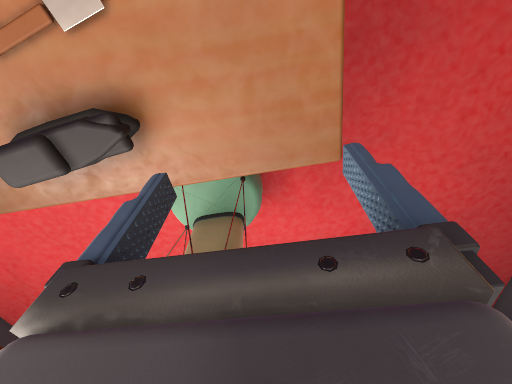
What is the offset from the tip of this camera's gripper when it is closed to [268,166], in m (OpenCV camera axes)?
(0.028, -0.042, 0.353)

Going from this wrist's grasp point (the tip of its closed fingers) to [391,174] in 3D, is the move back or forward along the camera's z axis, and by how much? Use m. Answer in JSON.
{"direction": "back", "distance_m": 0.047}

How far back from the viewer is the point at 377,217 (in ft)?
0.337

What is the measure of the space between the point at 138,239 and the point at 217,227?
1.117 metres

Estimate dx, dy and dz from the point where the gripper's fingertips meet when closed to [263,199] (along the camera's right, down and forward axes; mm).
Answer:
(50, 61, 1371)

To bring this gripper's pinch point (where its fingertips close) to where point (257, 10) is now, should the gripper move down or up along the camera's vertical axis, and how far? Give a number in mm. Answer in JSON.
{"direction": "up", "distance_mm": 264}

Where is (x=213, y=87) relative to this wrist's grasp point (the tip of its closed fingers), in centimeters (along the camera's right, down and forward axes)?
(-7.4, -17.3, 26.8)

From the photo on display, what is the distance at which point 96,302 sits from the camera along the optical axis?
61 millimetres

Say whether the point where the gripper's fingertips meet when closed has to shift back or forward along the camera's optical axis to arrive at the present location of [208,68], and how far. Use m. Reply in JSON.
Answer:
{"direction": "forward", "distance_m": 0.252}

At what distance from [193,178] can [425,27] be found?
1223mm

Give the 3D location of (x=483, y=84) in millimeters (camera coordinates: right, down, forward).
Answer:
(1108, -524, 1155)

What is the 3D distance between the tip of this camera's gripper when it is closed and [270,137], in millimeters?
334

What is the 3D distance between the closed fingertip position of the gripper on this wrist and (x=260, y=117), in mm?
324

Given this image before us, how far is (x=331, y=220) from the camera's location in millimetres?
1617

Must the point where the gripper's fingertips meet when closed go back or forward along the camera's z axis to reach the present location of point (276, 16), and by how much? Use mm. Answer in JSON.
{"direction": "forward", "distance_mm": 214}

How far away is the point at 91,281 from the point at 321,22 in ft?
1.459

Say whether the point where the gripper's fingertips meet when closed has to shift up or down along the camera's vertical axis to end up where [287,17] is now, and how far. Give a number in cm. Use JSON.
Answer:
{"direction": "up", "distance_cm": 25.7}

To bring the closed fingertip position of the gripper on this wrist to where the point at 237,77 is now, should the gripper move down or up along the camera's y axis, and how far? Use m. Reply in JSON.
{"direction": "up", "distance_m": 0.186}

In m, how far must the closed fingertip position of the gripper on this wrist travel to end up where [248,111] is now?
0.322

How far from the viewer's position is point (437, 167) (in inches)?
55.06
